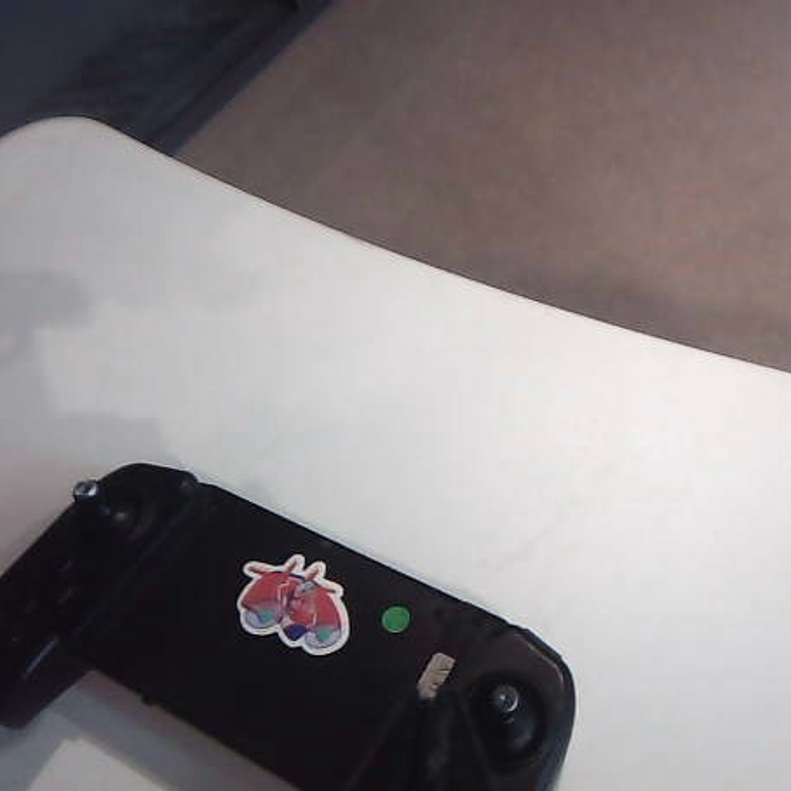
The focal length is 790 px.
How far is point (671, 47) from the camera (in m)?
1.711
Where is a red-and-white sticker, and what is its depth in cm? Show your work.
Location: (293, 603)
Endpoints: (237, 605), (344, 605)
Span in the image = 344 - 237 = 107 px
True span ≈ 3.9 cm
Distance = focal length × true span / span in the image = 790 × 3.9 / 107 = 28.8 cm
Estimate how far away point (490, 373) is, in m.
0.382
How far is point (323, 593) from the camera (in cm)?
29.4
